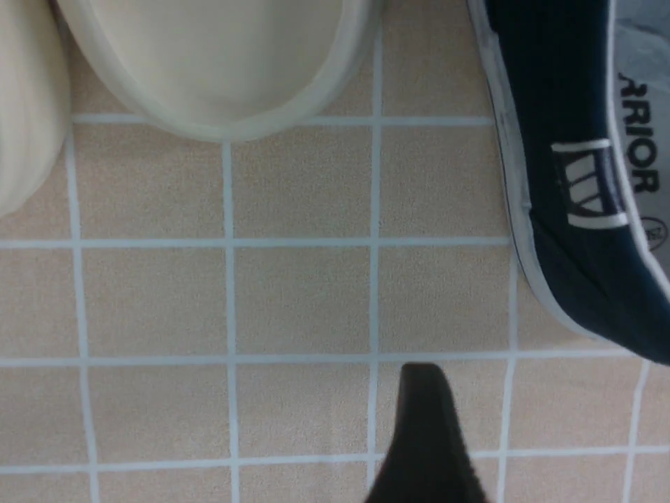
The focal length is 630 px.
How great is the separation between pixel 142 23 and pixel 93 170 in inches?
2.07

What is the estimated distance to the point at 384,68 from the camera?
0.20 m

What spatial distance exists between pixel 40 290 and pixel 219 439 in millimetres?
78

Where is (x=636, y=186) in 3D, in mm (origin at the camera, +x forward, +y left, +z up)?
(214, -100, 22)

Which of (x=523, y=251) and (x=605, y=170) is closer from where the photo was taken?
(x=605, y=170)

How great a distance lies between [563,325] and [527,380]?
2.3 cm

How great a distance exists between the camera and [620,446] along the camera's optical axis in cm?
23.1

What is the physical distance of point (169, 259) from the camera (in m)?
0.21

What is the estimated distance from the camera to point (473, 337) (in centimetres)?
22.0

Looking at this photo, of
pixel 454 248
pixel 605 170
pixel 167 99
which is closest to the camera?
pixel 605 170

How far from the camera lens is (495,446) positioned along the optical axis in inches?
8.93

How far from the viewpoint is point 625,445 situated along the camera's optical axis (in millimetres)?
231

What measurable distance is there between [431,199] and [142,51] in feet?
0.33

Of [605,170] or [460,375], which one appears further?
[460,375]

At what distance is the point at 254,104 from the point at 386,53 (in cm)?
5.1

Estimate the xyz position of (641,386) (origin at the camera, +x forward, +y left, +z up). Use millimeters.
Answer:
(228, -109, -48)

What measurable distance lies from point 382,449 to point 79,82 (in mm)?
158

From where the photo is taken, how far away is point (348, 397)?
219mm

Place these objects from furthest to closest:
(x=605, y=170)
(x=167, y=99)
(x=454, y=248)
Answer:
(x=454, y=248) > (x=167, y=99) > (x=605, y=170)

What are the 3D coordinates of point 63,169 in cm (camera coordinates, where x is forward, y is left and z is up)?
(20.0, 8.7, 2.6)

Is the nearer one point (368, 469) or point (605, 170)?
point (605, 170)

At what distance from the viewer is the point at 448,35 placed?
205mm

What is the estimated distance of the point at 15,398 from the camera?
0.688 feet
